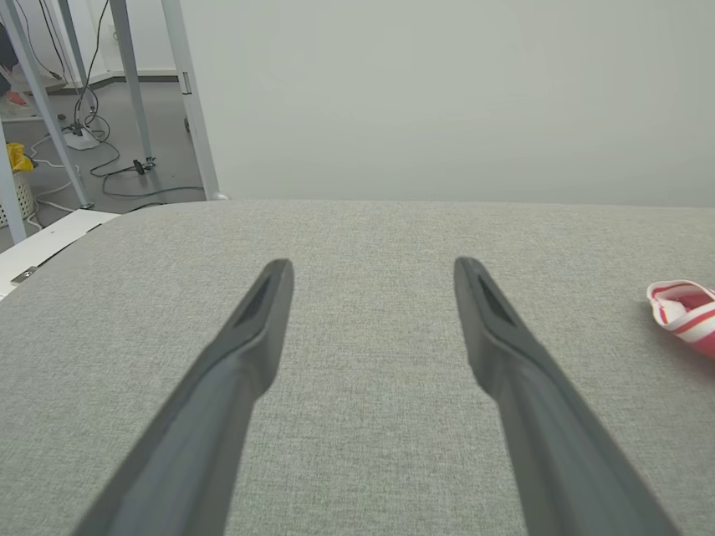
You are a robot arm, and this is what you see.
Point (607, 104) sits 0.57 meters from the camera.
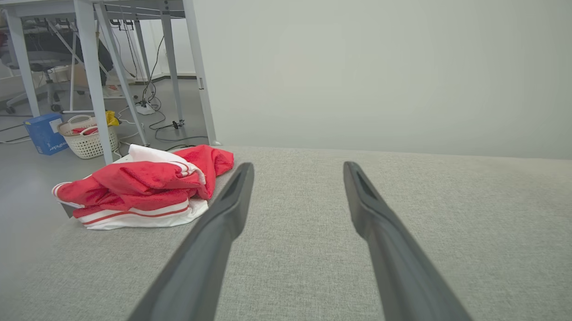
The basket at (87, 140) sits 1.17 meters from the camera.
